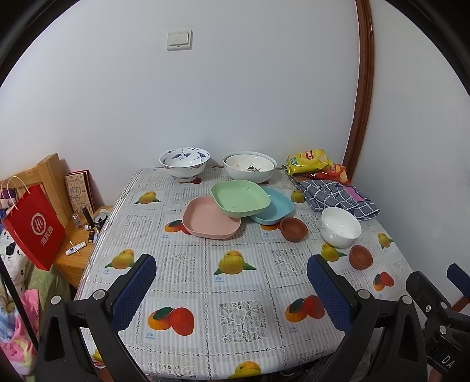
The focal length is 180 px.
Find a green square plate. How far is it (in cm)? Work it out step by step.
Pixel: (237, 198)
Opposite edges: (216, 202), (266, 193)
Apparent size = √((266 − 216)² + (202 − 193)²) = 51 px
Physical size ≈ 13.6 cm
Depth = focal length × physical size ÷ apparent size = 180 × 13.6 ÷ 51 = 48.0 cm
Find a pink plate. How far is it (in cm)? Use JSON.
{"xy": [203, 218], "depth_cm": 46.3}
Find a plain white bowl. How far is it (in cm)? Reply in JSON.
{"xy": [340, 228], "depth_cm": 43.1}
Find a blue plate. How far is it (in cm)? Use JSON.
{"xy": [281, 206], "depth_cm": 51.6}
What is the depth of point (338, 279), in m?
0.079
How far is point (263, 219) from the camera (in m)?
0.442
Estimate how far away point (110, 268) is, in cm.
31.3
